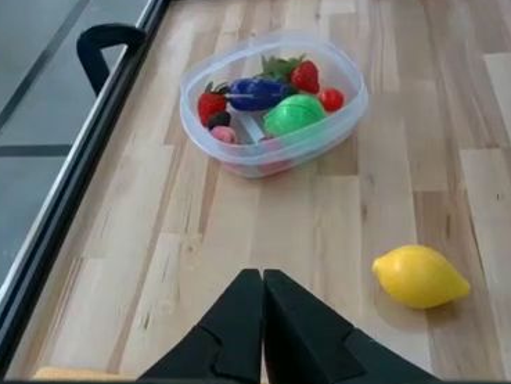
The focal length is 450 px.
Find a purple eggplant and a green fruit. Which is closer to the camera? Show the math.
Purple eggplant: at (256, 93), depth ≈ 46.7 cm
Green fruit: at (299, 111), depth ≈ 41.4 cm
Depths: 41.4 < 46.7
Answer: green fruit
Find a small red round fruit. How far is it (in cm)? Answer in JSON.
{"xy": [330, 94], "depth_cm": 44.6}
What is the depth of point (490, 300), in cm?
31.9
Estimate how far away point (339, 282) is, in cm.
35.1
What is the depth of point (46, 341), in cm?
36.8
